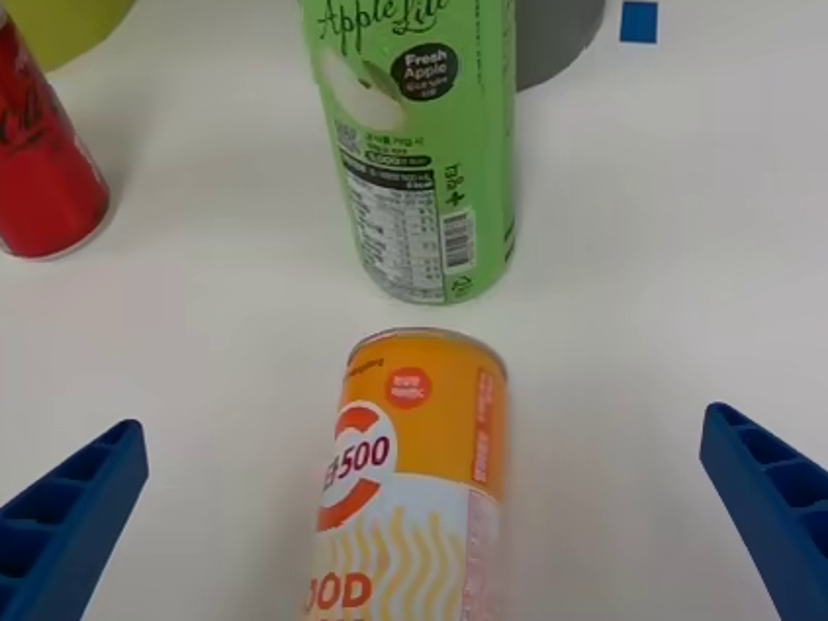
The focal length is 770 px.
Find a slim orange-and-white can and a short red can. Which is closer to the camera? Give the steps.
Slim orange-and-white can: at (400, 582), depth ≈ 18.4 cm
Short red can: at (18, 153), depth ≈ 28.9 cm
Comparison: 18.4 < 28.9
Closer to the camera: slim orange-and-white can
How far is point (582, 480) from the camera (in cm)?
24.8
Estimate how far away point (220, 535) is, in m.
0.247
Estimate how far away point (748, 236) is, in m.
0.306
